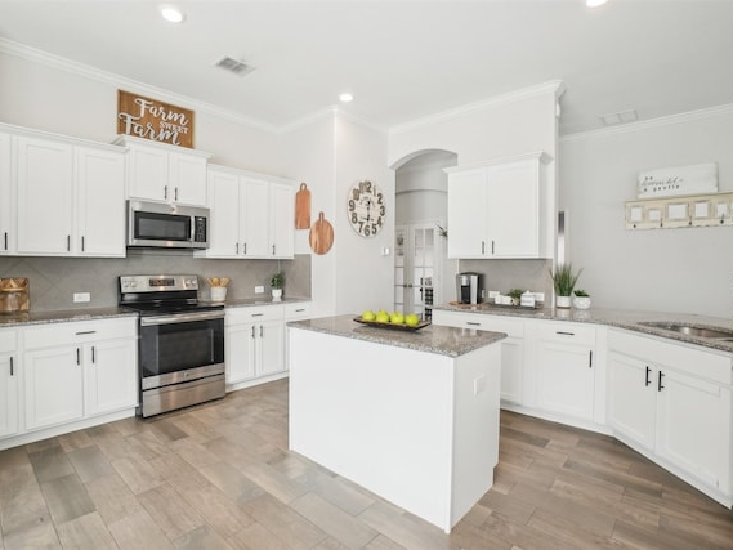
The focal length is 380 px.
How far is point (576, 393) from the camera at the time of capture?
320cm

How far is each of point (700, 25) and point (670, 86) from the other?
3.38 feet

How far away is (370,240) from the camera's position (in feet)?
16.0

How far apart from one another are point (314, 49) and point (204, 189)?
178cm

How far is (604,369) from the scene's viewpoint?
10.1 feet

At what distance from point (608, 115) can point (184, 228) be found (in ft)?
15.4

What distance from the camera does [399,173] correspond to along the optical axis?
22.5 feet

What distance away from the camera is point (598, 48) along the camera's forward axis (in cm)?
306

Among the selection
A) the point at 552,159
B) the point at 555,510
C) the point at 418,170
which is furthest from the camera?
the point at 418,170

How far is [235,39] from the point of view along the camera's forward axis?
301cm

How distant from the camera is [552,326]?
129 inches

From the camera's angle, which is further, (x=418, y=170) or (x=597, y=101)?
(x=418, y=170)

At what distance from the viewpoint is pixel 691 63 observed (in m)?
3.26

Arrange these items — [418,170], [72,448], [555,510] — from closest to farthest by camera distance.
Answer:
[555,510]
[72,448]
[418,170]

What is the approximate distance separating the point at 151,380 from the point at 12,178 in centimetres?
189

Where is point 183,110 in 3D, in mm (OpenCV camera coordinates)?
(-1999, -1799, 4135)

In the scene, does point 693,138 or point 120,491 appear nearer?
point 120,491

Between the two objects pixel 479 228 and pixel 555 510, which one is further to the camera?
pixel 479 228

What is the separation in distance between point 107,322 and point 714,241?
19.4 feet

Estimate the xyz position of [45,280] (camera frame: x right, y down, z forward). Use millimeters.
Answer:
(-2763, 44, 3234)

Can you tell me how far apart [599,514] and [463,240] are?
2583mm

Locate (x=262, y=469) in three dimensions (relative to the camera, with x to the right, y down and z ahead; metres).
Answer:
(-0.69, 1.27, 2.49)

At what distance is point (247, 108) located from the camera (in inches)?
174
